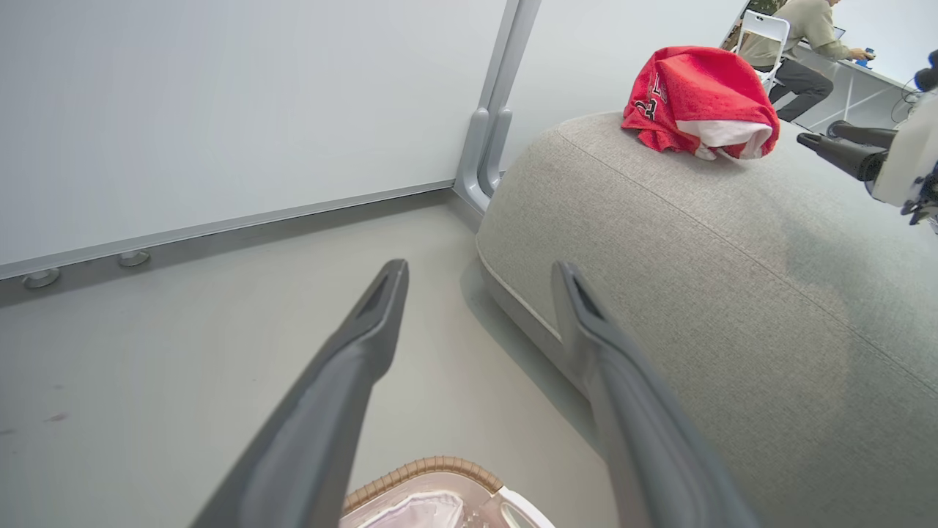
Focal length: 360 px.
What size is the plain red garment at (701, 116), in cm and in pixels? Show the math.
True span ≈ 12.3 cm
Endpoints: (696, 154), (712, 48)
Apparent span = sqrt((712 - 696)^2 + (154 - 48)^2) = 107 px
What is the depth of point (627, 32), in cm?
81.5
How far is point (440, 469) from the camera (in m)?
0.280
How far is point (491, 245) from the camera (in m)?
0.510
